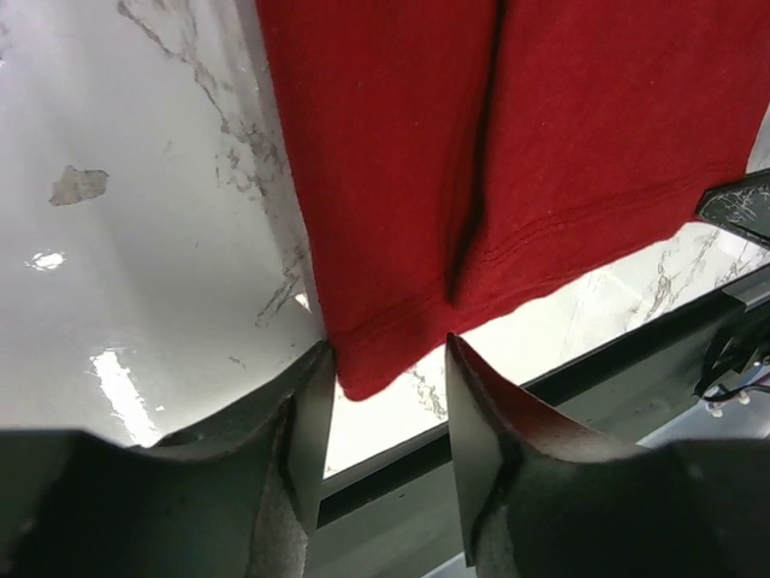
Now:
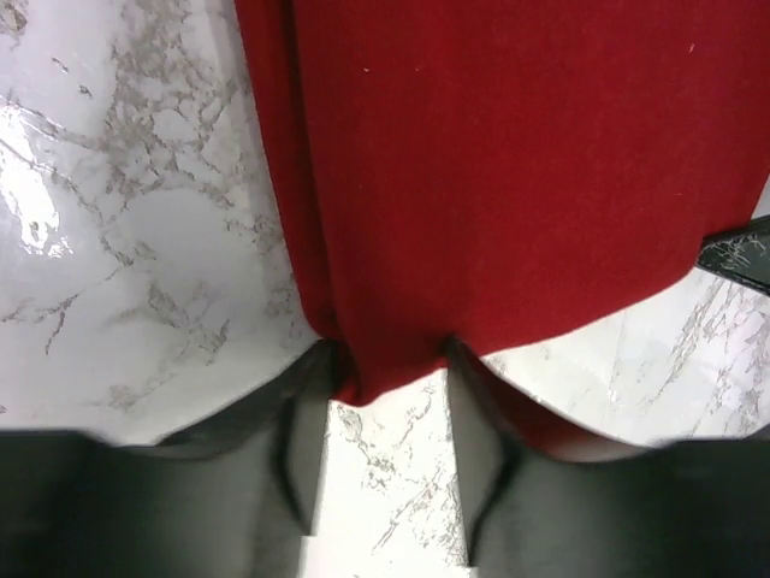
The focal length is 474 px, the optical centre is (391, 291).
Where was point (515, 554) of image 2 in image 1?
on the gripper
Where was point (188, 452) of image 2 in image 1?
on the gripper
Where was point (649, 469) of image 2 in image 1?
on the gripper
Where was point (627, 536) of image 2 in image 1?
on the gripper
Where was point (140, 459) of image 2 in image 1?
on the gripper
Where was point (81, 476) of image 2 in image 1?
on the gripper
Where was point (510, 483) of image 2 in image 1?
on the gripper
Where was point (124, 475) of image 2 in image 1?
on the gripper
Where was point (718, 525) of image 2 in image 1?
on the gripper
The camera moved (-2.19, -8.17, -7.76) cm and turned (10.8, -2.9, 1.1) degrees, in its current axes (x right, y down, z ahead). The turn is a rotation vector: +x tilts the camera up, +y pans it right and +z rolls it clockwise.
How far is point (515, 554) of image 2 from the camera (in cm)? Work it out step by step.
In image 1: it moves with the camera, so can't triangulate
Estimated depth ≈ 6.9 cm
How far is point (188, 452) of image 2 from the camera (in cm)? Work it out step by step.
In image 1: it moves with the camera, so can't triangulate
Estimated depth ≈ 6.5 cm
